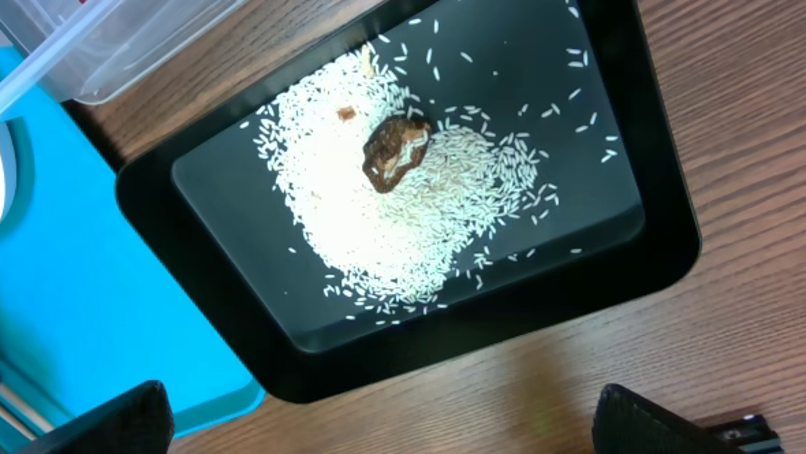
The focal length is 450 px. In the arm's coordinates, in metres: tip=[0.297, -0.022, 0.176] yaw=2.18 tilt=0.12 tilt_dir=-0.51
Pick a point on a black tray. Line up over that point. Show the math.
Black tray: pixel (217, 233)
Going straight down, the gripper lands at: (414, 167)
Error right in the image: about -0.128 m
Error up in the image: about -0.054 m
Image right, in the arm's axes = (cos(yaw), sin(yaw)) = (cos(2.18), sin(2.18)) = (-0.572, 0.820)
Image up, in the arm's axes = (-sin(yaw), cos(yaw)) = (-0.820, -0.572)
Move = error right * image right + error up * image up = -0.128 * (-0.572, 0.820) + (-0.054) * (-0.820, -0.572) = (0.117, -0.074) m
New position = tip + move = (0.297, -0.022) + (0.117, -0.074) = (0.414, -0.096) m
Length of the move = sqrt(0.117^2 + (-0.074)^2) = 0.138 m
Lined up before moving (within 0.02 m)? 0.138 >= 0.02, so no
